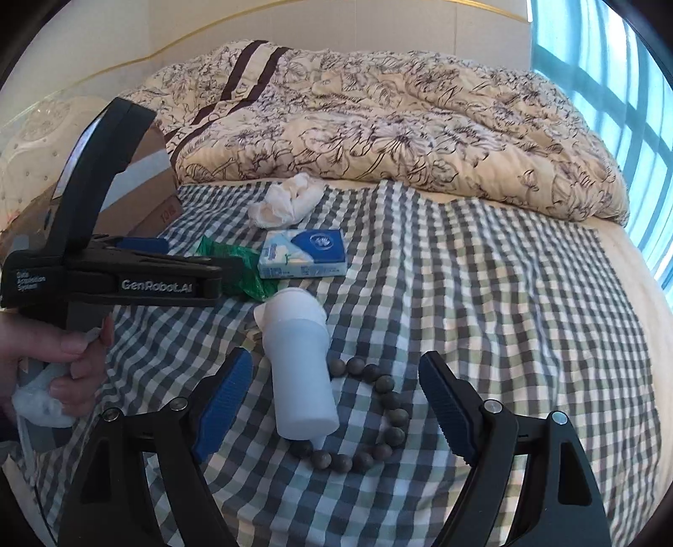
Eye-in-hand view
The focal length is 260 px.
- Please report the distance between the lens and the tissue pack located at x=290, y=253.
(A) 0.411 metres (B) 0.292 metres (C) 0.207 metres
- C
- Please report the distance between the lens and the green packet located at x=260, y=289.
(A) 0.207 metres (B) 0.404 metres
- A
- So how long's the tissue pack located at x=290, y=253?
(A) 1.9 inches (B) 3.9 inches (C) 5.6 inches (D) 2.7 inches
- D
